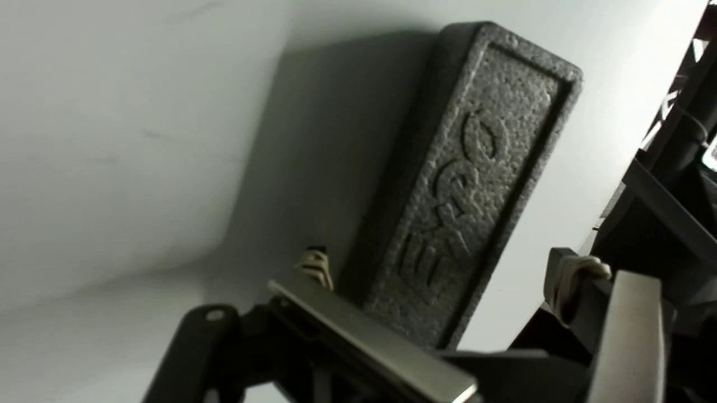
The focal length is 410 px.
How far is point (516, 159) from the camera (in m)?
0.147
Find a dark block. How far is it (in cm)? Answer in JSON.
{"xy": [499, 90], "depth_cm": 13.5}
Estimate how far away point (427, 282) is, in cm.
15.3
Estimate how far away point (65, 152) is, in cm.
13.1
